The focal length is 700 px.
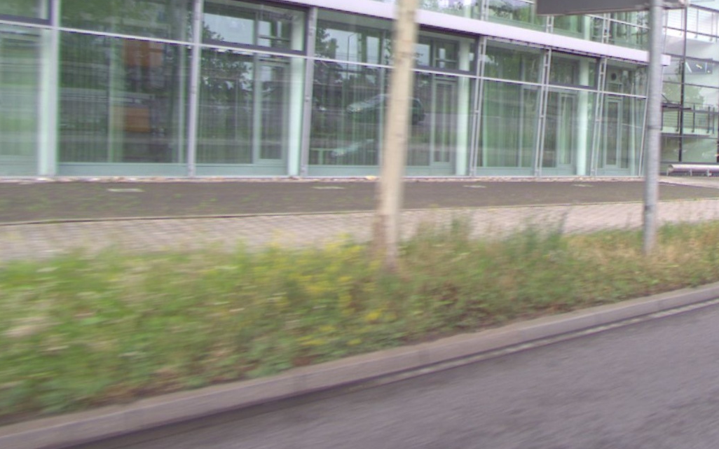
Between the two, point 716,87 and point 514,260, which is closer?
point 514,260

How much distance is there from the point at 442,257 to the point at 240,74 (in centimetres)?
4554

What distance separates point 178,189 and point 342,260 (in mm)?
7785

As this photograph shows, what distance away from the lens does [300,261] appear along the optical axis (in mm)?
5945

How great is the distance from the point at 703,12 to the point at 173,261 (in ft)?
105

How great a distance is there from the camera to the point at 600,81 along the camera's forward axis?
70.9 ft

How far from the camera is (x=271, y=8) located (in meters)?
16.8

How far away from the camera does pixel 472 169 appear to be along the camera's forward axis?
19.7m

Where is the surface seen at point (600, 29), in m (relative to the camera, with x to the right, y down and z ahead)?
(7.89, -6.15, 21.61)

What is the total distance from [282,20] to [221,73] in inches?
1314

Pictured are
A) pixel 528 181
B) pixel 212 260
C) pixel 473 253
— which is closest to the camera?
pixel 212 260

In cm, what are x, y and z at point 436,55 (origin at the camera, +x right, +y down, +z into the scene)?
(221, -467, 1961)

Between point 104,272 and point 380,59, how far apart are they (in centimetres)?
1444

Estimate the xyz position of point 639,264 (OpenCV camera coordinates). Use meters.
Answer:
(3.12, 0.45, 7.47)

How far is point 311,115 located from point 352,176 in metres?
1.92

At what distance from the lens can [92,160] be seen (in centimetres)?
1487

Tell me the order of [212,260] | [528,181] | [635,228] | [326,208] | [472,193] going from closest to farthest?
[212,260], [635,228], [326,208], [472,193], [528,181]

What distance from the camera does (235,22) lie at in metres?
17.9

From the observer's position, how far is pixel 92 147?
14796 mm

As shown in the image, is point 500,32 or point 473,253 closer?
point 473,253

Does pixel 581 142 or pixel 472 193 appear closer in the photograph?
pixel 472 193

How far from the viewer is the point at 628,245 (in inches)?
331

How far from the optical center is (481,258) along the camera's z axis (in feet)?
20.7
